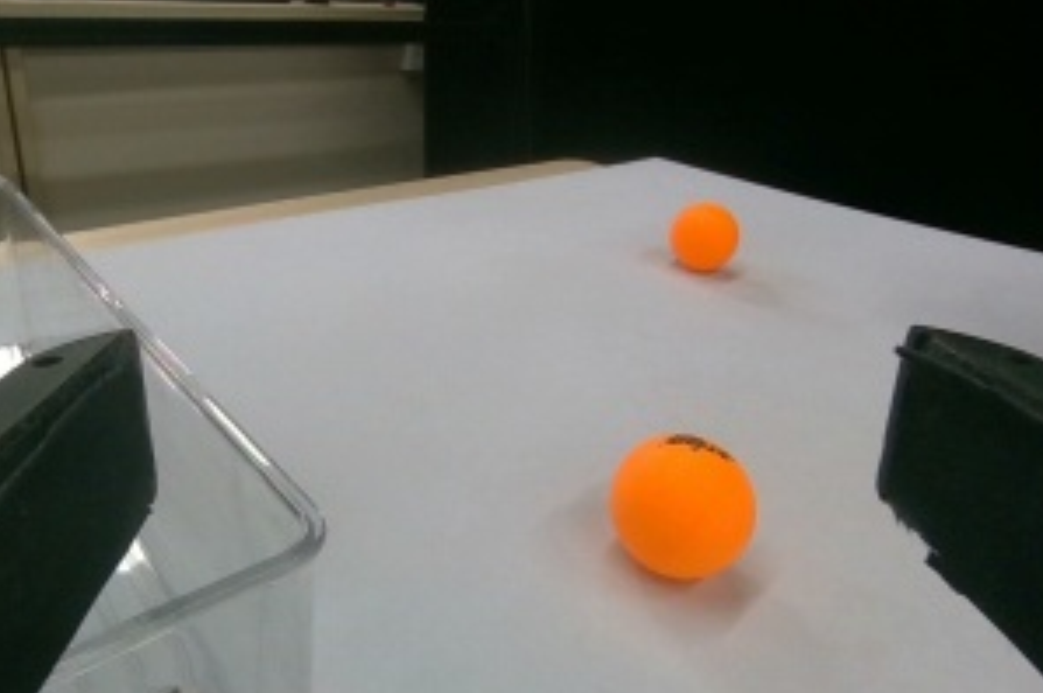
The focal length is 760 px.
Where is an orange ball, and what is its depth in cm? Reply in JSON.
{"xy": [680, 484], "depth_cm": 20.4}
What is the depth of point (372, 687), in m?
0.181
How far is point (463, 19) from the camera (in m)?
1.470
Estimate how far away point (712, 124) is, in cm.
111.3
